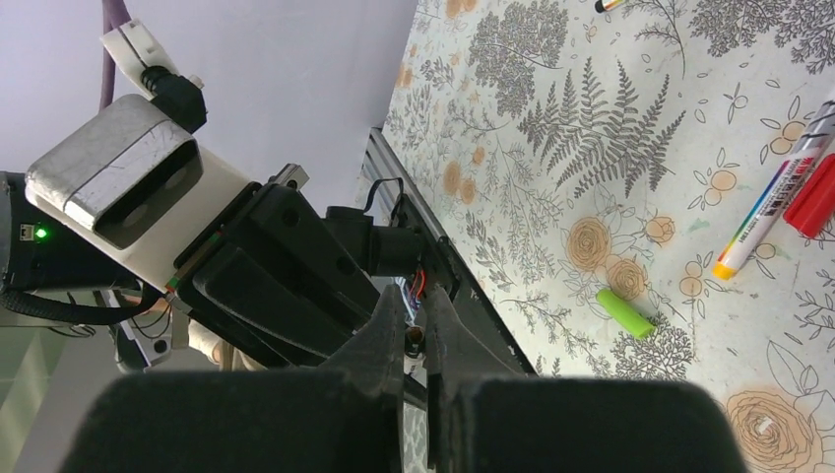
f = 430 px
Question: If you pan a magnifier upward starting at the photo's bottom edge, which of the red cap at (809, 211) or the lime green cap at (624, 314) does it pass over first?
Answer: the lime green cap

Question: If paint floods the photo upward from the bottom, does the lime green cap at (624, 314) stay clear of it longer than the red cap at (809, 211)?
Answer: no

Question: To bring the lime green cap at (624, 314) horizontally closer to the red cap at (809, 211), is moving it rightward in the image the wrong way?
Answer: no

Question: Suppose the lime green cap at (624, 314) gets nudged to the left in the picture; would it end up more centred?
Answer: yes

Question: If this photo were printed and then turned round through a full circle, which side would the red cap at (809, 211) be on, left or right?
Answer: right

